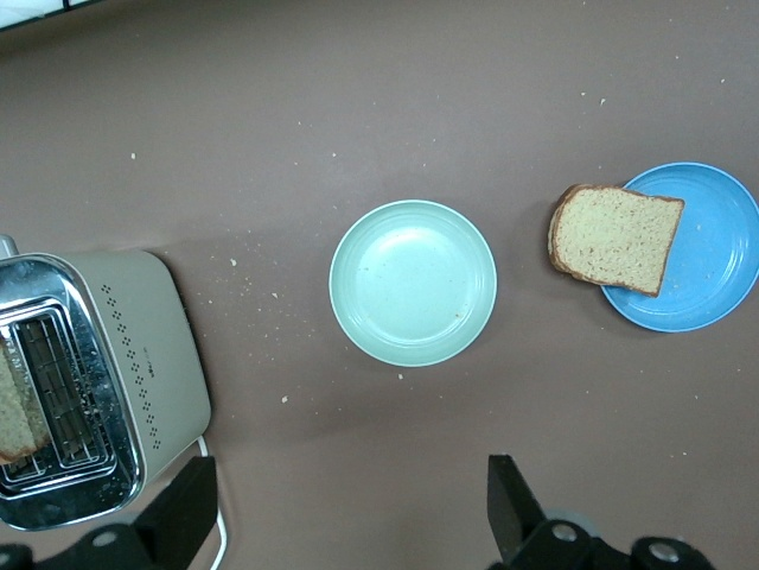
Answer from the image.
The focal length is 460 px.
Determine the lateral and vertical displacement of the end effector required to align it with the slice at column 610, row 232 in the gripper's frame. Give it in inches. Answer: Right 10.3 inches, then up 3.8 inches.
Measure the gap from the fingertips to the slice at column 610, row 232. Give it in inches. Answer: 17.7 inches.
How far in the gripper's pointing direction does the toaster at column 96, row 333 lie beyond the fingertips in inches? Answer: 9.3 inches.
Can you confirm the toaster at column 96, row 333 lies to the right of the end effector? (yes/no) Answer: No.
